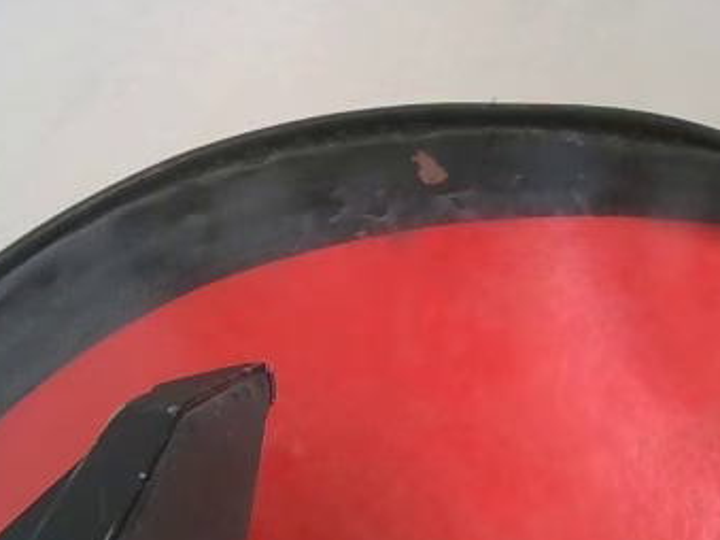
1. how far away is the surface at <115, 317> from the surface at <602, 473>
8.5 cm.
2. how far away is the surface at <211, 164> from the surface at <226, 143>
0.5 cm.
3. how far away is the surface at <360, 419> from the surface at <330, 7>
15.6 cm.
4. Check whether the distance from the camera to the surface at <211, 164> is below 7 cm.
No.
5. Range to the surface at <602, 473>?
10.4 cm.
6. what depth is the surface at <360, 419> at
11.8 cm.
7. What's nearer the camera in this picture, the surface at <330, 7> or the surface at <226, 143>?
The surface at <226, 143>.
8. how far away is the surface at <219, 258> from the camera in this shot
15.0 cm.
